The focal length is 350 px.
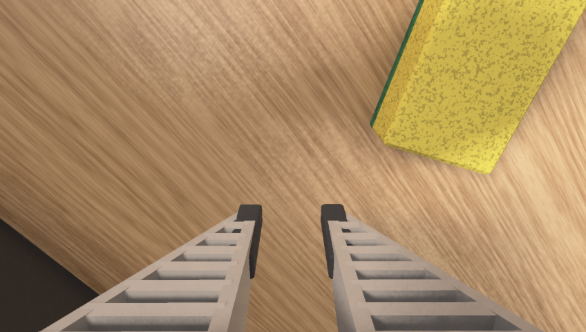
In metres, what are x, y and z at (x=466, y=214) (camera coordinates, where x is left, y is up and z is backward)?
(-0.108, -0.030, -0.218)

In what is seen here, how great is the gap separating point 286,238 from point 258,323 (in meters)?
0.074

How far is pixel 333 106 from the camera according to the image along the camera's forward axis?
0.189 metres

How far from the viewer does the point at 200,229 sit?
21.7 centimetres

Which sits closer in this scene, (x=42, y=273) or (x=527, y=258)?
(x=42, y=273)

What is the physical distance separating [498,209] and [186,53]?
0.203 metres

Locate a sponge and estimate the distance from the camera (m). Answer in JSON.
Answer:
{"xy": [470, 76], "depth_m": 0.153}

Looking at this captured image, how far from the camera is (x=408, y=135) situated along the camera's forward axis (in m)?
0.163

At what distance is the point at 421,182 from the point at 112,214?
0.611 ft

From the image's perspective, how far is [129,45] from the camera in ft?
0.572

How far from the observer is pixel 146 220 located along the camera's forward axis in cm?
21.4

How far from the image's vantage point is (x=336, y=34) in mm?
175

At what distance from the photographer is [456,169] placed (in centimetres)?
20.6

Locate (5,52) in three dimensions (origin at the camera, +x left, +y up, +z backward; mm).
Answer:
(142, 56, -174)

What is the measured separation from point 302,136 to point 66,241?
0.527 feet

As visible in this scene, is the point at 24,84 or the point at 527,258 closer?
the point at 24,84

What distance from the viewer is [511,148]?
20.1 cm

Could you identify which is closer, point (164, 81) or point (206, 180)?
point (164, 81)
